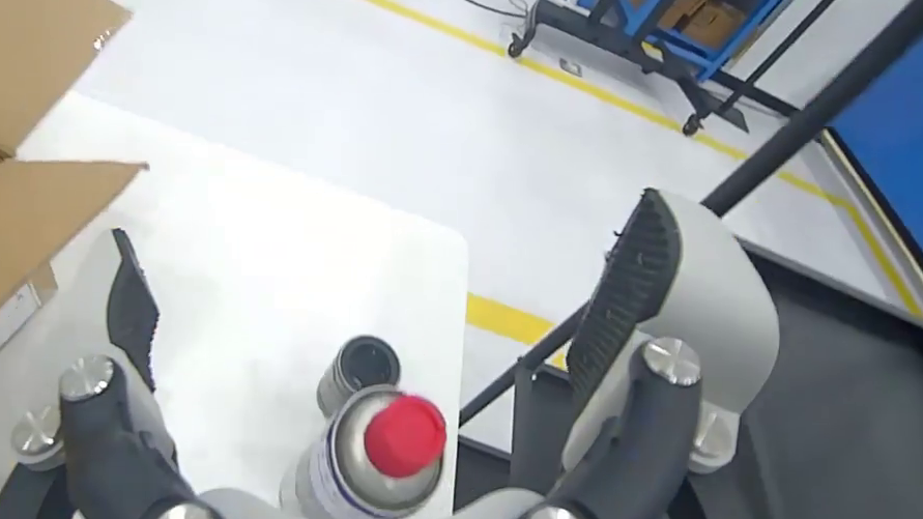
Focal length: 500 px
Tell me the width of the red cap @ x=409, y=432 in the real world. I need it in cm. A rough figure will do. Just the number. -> 4
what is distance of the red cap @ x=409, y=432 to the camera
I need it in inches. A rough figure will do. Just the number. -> 9
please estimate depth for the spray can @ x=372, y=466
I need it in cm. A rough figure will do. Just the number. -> 25
